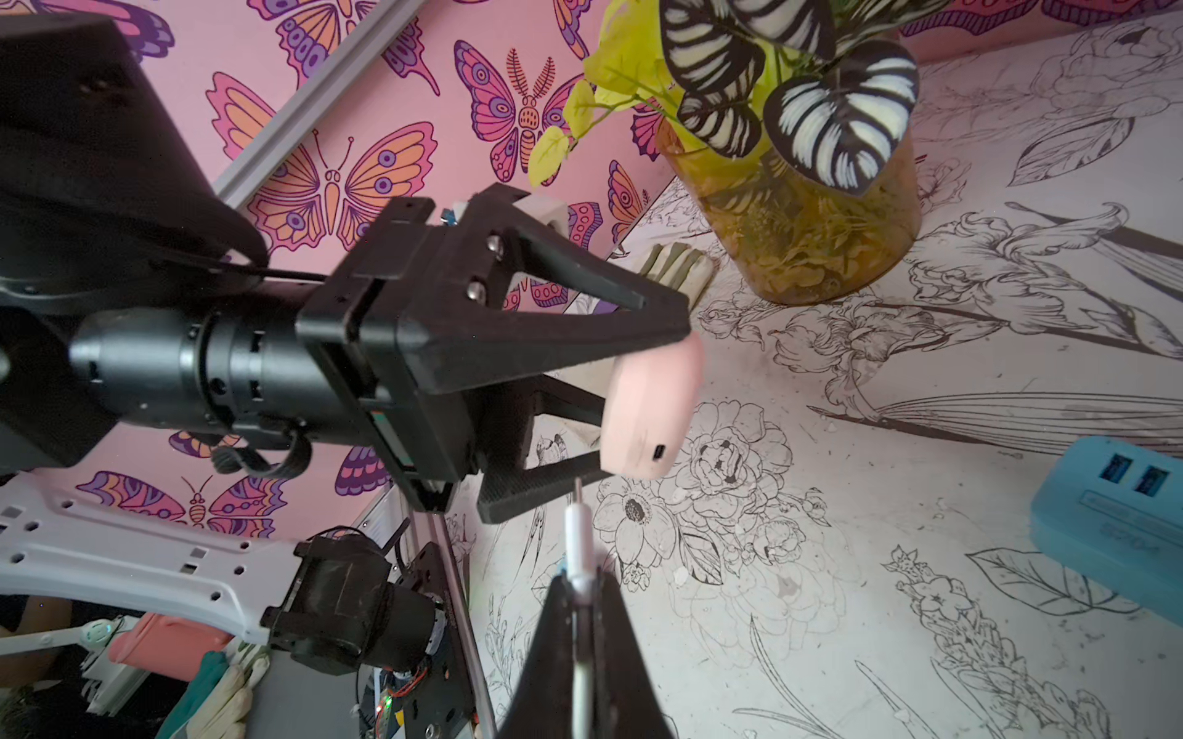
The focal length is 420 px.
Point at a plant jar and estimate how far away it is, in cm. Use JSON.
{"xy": [811, 242], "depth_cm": 31.8}
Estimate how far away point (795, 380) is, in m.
0.328
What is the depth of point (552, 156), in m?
0.293
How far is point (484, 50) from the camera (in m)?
0.568
